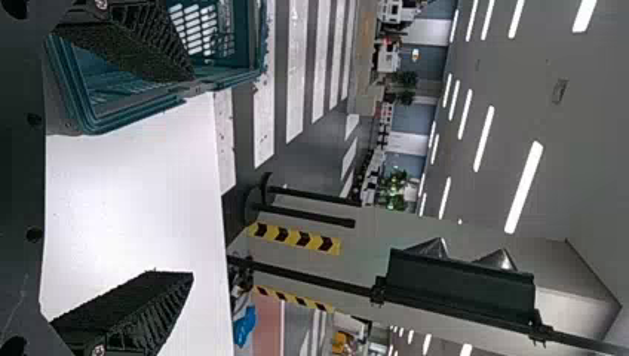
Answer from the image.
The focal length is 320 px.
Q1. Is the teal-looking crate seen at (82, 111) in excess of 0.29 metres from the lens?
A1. Nope.

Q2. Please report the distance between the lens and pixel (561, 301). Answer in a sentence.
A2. The camera is 2.19 metres from pixel (561, 301).

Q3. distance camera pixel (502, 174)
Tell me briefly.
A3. Estimated at 4.73 metres.

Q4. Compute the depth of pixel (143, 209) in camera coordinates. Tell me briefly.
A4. About 0.49 metres from the camera.

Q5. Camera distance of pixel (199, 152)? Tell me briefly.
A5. Looks like 0.61 metres.

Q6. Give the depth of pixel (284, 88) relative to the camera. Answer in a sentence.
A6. The camera is 3.01 metres from pixel (284, 88).

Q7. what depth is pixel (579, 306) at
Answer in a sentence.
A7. Pixel (579, 306) sits about 2.17 metres away.

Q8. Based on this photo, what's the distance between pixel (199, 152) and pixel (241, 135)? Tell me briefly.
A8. Roughly 1.79 metres.

